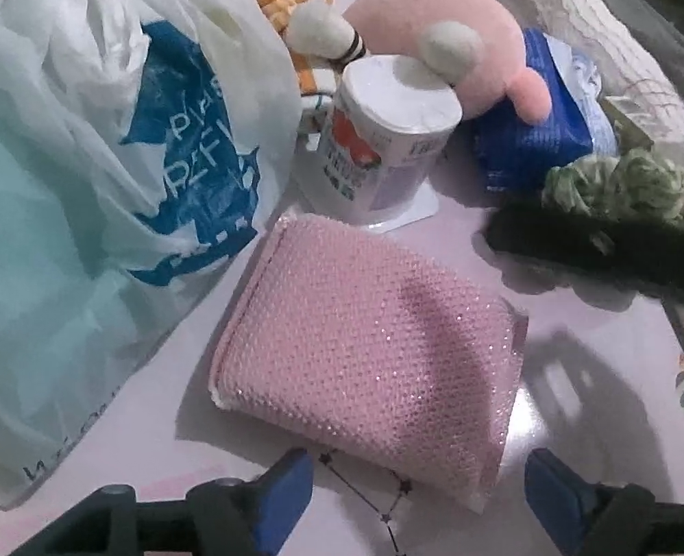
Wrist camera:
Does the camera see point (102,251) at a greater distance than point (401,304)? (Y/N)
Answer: N
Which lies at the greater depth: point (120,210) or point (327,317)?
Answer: Point (327,317)
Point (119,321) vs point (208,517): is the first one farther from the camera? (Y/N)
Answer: Y
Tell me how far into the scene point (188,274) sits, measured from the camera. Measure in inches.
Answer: 5.9 in
